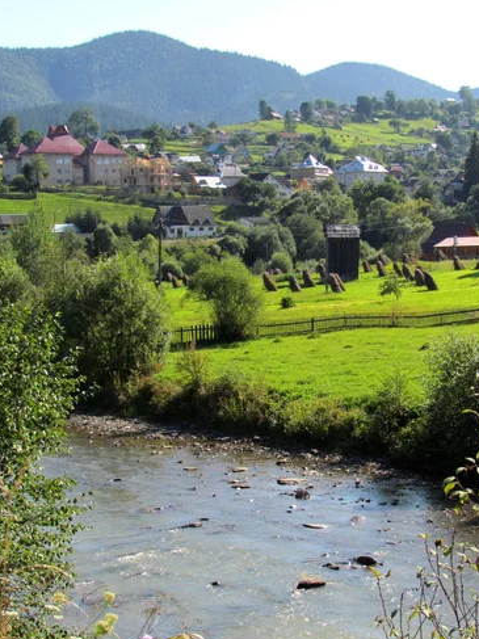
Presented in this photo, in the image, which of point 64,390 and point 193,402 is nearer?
point 64,390

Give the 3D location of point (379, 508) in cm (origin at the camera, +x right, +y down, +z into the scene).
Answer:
(410, 552, 2691)

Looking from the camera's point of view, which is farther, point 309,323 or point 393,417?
point 309,323

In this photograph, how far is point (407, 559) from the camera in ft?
71.3

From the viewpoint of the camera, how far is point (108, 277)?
47.6 meters

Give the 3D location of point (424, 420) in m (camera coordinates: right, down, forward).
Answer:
(6.28, 3.43, 31.39)

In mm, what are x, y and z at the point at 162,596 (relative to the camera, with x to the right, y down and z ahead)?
(-1652, 5907, 19637)

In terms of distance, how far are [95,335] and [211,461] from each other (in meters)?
14.0

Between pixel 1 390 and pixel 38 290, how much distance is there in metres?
49.7

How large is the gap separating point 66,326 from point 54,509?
33378 mm

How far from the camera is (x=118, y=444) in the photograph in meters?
37.6

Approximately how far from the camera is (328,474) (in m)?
31.5

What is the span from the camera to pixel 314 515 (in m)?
26.4

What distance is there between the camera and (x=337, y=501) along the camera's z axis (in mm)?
27905

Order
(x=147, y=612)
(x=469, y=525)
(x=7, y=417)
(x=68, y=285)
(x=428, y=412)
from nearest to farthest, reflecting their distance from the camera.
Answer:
(x=7, y=417)
(x=147, y=612)
(x=469, y=525)
(x=428, y=412)
(x=68, y=285)

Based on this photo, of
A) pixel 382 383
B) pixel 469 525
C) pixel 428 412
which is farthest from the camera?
pixel 382 383

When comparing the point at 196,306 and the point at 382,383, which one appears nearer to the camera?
the point at 382,383

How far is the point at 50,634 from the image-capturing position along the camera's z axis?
1371 centimetres

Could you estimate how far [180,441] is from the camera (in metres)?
37.9

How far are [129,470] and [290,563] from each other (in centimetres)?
1186

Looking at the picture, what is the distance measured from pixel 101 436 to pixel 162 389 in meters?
5.21

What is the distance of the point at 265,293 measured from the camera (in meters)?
77.7

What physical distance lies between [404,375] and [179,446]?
9.66m
